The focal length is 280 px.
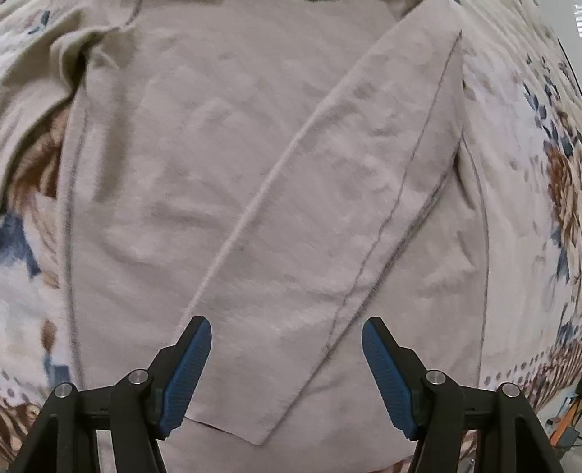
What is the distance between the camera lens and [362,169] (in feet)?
0.54

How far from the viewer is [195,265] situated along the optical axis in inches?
5.67

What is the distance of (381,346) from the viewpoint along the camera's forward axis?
9.4 centimetres

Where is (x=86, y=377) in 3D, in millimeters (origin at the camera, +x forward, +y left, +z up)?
(124, 130, -88)

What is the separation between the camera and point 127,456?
4.0 centimetres

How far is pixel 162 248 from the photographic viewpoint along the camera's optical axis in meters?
0.14

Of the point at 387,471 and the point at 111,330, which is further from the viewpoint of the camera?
the point at 387,471

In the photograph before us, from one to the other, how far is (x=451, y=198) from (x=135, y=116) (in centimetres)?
22.4

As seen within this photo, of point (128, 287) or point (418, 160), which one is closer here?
point (128, 287)

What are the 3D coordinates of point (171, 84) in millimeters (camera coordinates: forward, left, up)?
(138, 71, 92)

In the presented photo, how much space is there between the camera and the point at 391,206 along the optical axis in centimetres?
16.8

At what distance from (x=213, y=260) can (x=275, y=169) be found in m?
0.06

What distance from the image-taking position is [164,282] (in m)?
0.14

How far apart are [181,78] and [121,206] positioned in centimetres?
8.4

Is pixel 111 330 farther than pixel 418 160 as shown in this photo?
No

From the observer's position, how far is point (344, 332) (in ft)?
0.53

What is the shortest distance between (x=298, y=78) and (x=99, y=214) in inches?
5.68

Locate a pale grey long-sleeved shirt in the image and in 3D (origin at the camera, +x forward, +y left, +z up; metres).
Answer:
(207, 159), at (0.147, 0.047, 0.043)
